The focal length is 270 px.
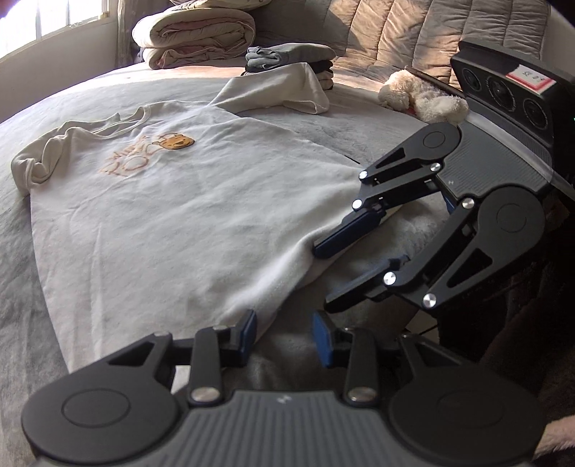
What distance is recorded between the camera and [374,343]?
9.2 cm

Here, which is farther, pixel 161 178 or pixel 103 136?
pixel 103 136

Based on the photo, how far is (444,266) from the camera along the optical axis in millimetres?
123

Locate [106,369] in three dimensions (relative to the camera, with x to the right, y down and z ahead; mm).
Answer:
(-52, 34, 60)

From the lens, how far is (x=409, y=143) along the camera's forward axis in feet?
0.553

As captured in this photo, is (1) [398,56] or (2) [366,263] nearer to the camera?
(2) [366,263]

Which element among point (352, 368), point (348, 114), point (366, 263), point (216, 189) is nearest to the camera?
point (352, 368)

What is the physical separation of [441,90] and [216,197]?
0.652 meters

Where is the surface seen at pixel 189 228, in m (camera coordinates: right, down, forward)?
(-0.080, -0.021, 0.219)

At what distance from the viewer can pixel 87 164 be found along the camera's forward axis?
0.288 metres

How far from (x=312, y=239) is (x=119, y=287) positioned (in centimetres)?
14.9

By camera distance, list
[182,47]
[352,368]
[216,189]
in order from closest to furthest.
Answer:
[352,368]
[216,189]
[182,47]

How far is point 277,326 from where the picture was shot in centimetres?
17.0

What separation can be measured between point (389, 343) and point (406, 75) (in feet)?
2.489

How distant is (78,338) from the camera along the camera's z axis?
13.6 centimetres

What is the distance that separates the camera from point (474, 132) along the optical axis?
0.132 metres

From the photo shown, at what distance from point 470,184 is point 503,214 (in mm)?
29

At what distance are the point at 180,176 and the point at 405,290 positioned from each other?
25.3 cm

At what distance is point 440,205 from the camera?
28.6 cm

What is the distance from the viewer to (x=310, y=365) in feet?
0.508

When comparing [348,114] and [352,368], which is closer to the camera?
[352,368]

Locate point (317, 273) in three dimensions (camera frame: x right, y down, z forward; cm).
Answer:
(2.5, 1.5, 19.8)

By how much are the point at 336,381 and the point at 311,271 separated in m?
0.081
